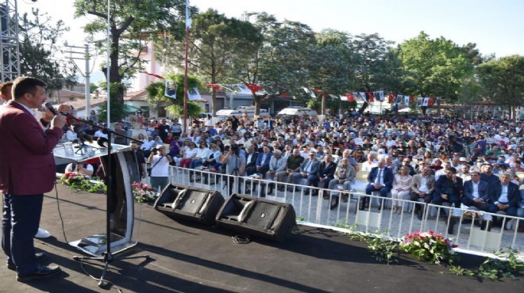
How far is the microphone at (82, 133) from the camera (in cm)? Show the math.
Opposite edges: (76, 123), (90, 142)
Actual size across the line of sight: about 22.2 cm
Size in pixels = sqrt((90 - 76)^2 + (142 - 123)^2) = 24 px
Focal length: about 380 px
Depth = focal length * actual size / size in pixels = 380 * 22.2 / 24 = 351.5 cm
